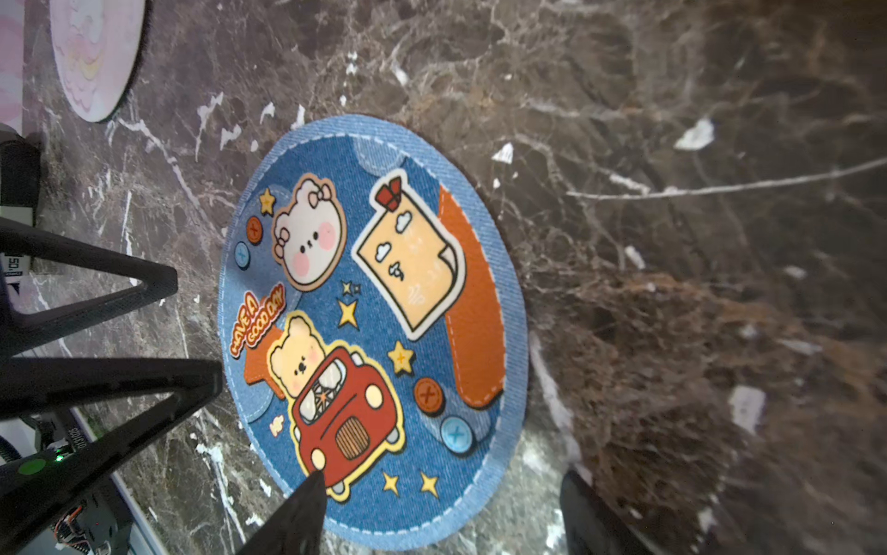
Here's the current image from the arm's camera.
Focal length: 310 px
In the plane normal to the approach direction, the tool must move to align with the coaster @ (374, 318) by 0.033 metres to the left and 0.014 metres up.
